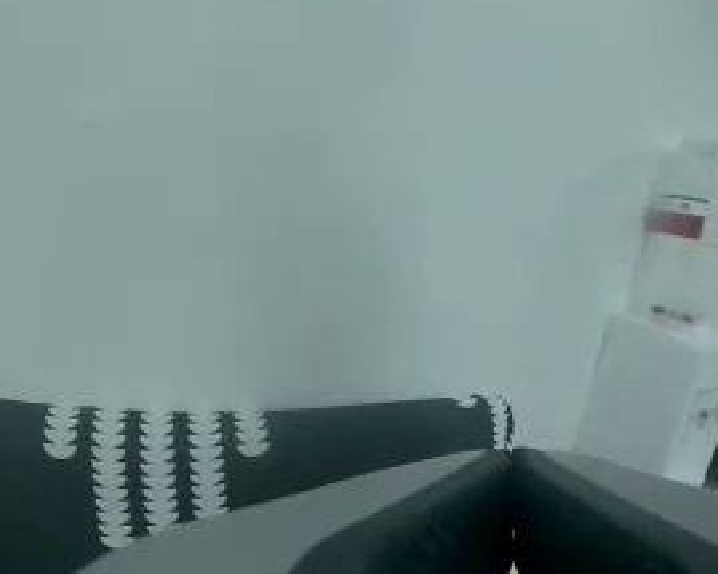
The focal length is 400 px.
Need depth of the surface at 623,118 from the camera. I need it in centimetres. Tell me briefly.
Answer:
Around 80.0cm.
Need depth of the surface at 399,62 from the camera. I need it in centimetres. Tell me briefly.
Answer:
Around 62.1cm.
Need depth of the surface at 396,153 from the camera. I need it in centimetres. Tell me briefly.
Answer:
Around 66.2cm.
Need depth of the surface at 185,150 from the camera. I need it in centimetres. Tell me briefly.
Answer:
Around 56.9cm.
